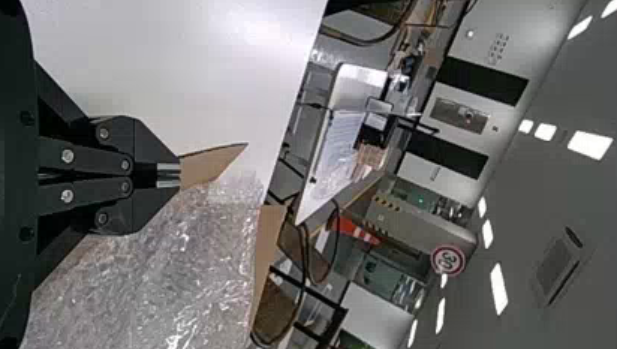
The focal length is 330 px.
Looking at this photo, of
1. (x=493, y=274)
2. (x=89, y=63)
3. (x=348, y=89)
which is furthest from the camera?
(x=493, y=274)

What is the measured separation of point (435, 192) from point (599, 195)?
22.662 ft

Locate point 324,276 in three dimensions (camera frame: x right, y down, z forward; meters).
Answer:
(0.105, 0.674, 2.138)

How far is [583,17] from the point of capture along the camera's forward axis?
7669 mm

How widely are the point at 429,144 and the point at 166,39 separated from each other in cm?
1052.9

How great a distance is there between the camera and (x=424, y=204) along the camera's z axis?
10403 mm

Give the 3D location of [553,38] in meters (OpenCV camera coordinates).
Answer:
(6.281, -3.501, 8.197)

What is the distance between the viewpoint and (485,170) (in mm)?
9485

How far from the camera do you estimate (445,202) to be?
10138mm

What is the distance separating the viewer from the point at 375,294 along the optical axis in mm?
11316

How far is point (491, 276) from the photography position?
214.50 inches

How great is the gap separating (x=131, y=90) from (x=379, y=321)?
11.56 meters

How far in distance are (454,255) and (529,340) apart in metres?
1.35

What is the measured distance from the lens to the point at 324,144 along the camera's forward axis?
3.568 ft

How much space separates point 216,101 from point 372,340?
11.15 metres

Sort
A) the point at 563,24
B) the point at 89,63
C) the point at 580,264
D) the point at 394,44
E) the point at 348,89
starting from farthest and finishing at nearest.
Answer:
the point at 563,24, the point at 394,44, the point at 580,264, the point at 348,89, the point at 89,63

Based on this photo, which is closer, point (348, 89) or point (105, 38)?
point (105, 38)

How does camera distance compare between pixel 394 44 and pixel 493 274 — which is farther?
pixel 493 274

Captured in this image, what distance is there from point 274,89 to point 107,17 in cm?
25.9

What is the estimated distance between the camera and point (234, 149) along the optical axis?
0.46 m

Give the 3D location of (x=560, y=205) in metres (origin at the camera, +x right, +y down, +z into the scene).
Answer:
(3.309, 0.413, 4.184)

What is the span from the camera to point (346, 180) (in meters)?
1.58

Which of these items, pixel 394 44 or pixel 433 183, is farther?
pixel 433 183
